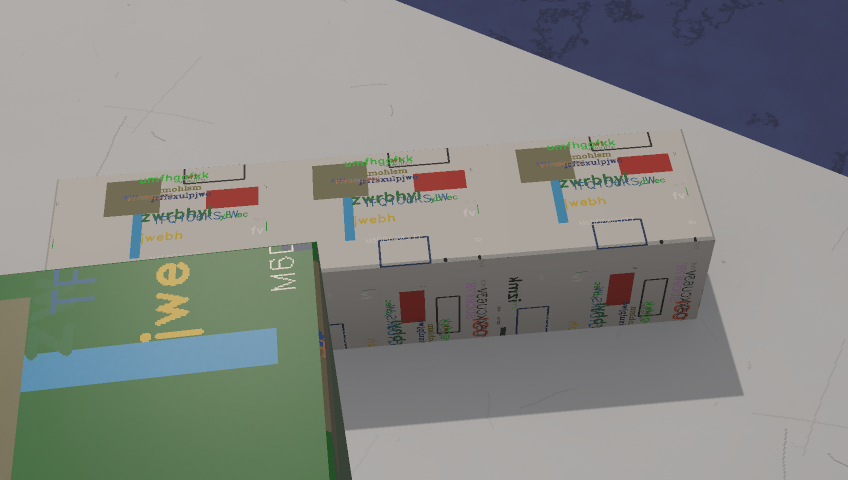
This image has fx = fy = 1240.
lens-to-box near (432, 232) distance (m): 0.362
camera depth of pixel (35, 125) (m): 0.453
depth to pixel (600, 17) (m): 1.893
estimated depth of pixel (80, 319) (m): 0.193
